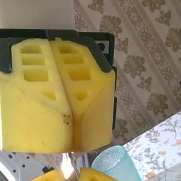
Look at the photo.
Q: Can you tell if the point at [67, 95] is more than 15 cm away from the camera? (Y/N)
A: N
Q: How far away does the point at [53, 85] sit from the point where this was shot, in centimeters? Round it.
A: 9 cm
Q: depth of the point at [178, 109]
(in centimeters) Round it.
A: 79 cm
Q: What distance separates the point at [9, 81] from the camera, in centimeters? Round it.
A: 9 cm
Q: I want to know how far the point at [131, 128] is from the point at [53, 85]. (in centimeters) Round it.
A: 72 cm
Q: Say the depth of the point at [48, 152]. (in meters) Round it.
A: 0.09 m
